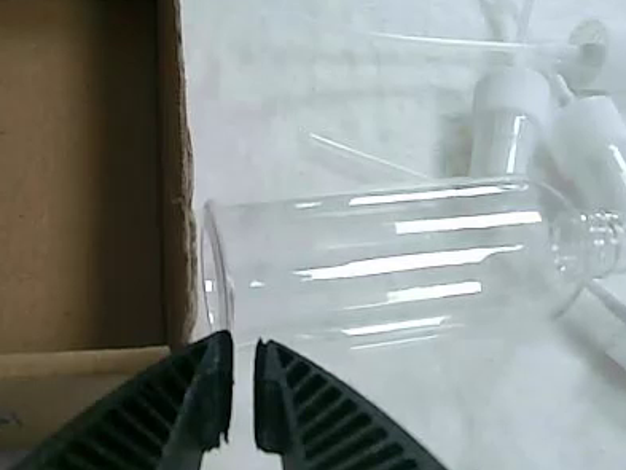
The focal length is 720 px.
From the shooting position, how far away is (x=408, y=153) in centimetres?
23.2

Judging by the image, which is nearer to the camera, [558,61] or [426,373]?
[426,373]

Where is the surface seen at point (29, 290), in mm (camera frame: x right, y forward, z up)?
(-75, 187, -15)

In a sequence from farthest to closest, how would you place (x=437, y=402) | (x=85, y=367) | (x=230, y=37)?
1. (x=230, y=37)
2. (x=437, y=402)
3. (x=85, y=367)

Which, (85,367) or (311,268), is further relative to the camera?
(311,268)

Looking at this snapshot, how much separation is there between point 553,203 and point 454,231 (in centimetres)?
3.4

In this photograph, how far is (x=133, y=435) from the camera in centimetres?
10.3

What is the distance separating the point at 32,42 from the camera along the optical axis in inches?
8.83

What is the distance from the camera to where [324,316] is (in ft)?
0.651

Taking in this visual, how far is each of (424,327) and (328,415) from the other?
96 mm

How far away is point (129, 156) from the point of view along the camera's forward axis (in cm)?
21.2

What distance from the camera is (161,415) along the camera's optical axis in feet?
0.363

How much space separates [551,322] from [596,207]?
0.041 metres

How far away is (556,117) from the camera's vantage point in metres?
0.237

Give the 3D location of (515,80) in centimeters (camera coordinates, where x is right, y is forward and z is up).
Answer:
(6.5, 23.7, 5.0)

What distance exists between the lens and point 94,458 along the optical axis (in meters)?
0.097

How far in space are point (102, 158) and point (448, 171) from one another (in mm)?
107

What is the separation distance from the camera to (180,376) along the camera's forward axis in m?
0.120

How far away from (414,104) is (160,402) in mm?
159

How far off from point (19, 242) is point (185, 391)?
0.100 meters

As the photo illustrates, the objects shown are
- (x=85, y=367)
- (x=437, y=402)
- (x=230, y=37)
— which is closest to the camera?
(x=85, y=367)

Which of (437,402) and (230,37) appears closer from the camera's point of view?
(437,402)

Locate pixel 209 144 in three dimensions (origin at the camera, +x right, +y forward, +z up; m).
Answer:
(-0.032, 0.219, 0.028)
